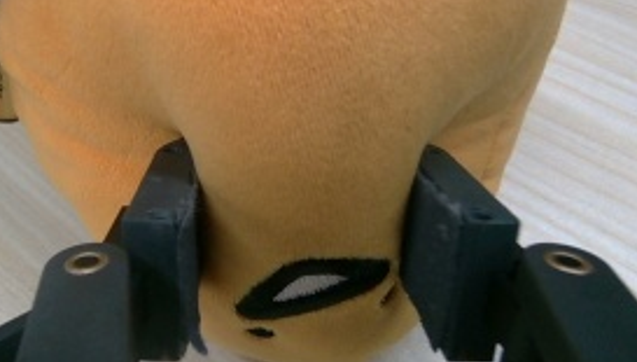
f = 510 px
Input: Can you tell if pixel (x=584, y=213) is closer to the camera than pixel (x=500, y=246)?
Output: No.
Input: Report the depth value at pixel (x=446, y=87). Answer in a sentence.
Output: Pixel (x=446, y=87) sits about 7.4 centimeters away.
Input: What is the distance between the camera and pixel (x=540, y=57)? Tell me briefly.
Output: 8.9 centimeters, roughly.
Input: Tell me if pixel (x=169, y=29) is beyond 20 centimeters from the camera.
Output: No.
Input: Is pixel (x=201, y=220) more than 20 centimeters from where the picture was taken?
Output: No.
Input: Work out how far pixel (x=169, y=29) is from pixel (x=446, y=87). Tell me briefly.
Output: roughly 4.3 centimeters
Input: distance from camera to pixel (x=52, y=40)? Tell me briefly.
Output: Looks like 7.8 centimeters.
Input: Using depth, how far is pixel (x=540, y=57) from pixel (x=201, y=220)? Tell me briefly.
Output: Best guess: 6.3 centimeters.
